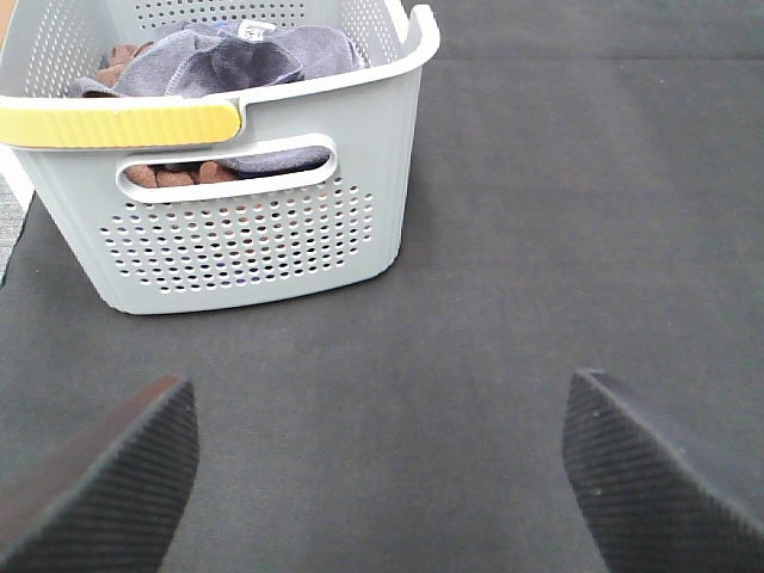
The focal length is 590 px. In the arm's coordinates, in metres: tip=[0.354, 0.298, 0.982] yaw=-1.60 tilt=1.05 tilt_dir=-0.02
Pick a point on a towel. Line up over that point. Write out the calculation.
Towel: pixel (227, 59)
Going straight down, the gripper lands: below the image
Gap right in the image ≈ -0.122 m
Gap up in the image ≈ 0.378 m
Image right, in the arm's axes = (cos(yaw), sin(yaw)) = (cos(-1.60), sin(-1.60)) = (-0.029, -1.000)
Image up, in the arm's axes = (-sin(yaw), cos(yaw)) = (1.000, -0.029)
Move = gap right × image right + gap up × image up = -0.122 × (-0.029, -1.000) + 0.378 × (1.000, -0.029) = (0.382, 0.111) m
Goal = tip + move = (0.354, 0.298) + (0.382, 0.111) = (0.736, 0.409) m
Length of the move = √(0.382² + 0.111²) = 0.398 m
Lined up before the move (within 0.02 m)? 0.398 ≥ 0.02, so no
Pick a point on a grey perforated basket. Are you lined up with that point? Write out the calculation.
Grey perforated basket: pixel (256, 238)
Going straight down, the gripper lands: below the image
Gap right in the image ≈ -0.079 m
Gap up in the image ≈ 0.202 m
Image right, in the arm's axes = (cos(yaw), sin(yaw)) = (cos(-1.60), sin(-1.60)) = (-0.029, -1.000)
Image up, in the arm's axes = (-sin(yaw), cos(yaw)) = (1.000, -0.029)
Move = gap right × image right + gap up × image up = -0.079 × (-0.029, -1.000) + 0.202 × (1.000, -0.029) = (0.204, 0.073) m
Goal = tip + move = (0.354, 0.298) + (0.204, 0.073) = (0.558, 0.371) m
Length of the move = √(0.204² + 0.073²) = 0.217 m
Lined up (within 0.02 m)? 0.217 ≥ 0.02, so no
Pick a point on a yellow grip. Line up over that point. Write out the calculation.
Yellow grip: pixel (114, 123)
Going straight down, the gripper lands: below the image
Gap right in the image ≈ -0.129 m
Gap up in the image ≈ 0.183 m
Image right, in the arm's axes = (cos(yaw), sin(yaw)) = (cos(-1.60), sin(-1.60)) = (-0.029, -1.000)
Image up, in the arm's axes = (-sin(yaw), cos(yaw)) = (1.000, -0.029)
Move = gap right × image right + gap up × image up = -0.129 × (-0.029, -1.000) + 0.183 × (1.000, -0.029) = (0.187, 0.124) m
Goal = tip + move = (0.354, 0.298) + (0.187, 0.124) = (0.541, 0.422) m
Length of the move = √(0.187² + 0.124²) = 0.224 m
Lined up before the move (within 0.02 m)? 0.224 ≥ 0.02, so no
